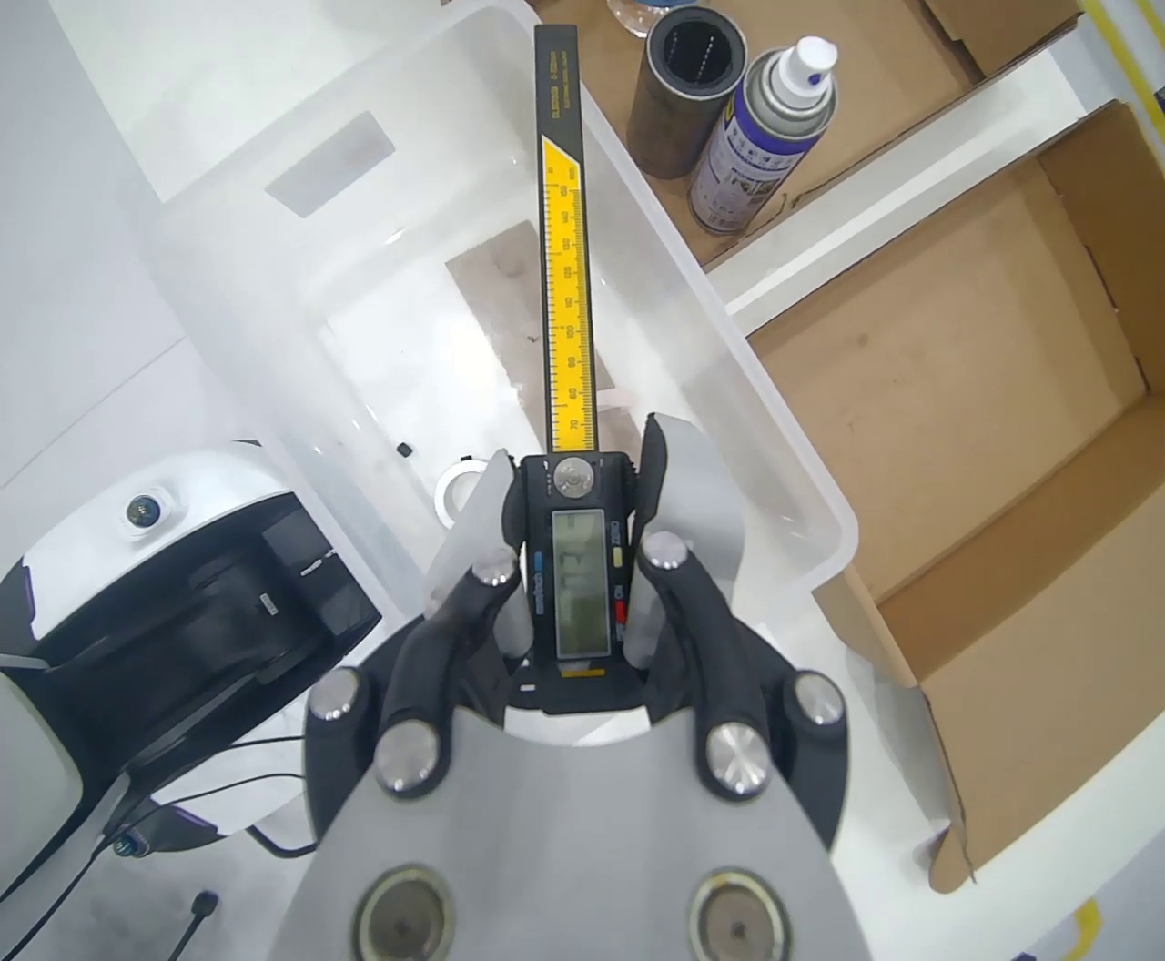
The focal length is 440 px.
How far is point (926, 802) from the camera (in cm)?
30.9
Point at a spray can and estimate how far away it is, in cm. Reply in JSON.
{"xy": [783, 108], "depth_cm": 17.1}
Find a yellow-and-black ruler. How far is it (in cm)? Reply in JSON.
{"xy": [568, 341], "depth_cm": 13.0}
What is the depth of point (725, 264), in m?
0.276
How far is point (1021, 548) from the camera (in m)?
0.262
